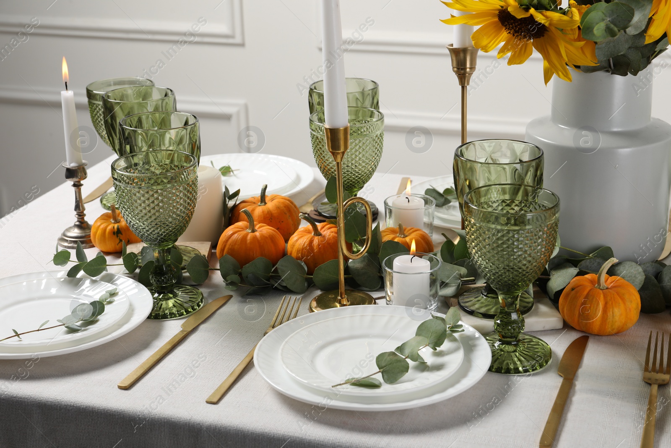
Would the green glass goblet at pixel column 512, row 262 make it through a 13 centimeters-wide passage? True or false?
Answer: true
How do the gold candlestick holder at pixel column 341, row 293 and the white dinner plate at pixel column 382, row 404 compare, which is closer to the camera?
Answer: the white dinner plate
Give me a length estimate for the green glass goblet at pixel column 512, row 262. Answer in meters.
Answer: 0.195 meters
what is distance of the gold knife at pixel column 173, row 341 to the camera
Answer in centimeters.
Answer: 108.7 centimeters
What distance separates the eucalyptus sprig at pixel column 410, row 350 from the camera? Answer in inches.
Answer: 39.0 inches
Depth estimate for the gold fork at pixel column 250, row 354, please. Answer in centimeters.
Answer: 105.4 centimeters
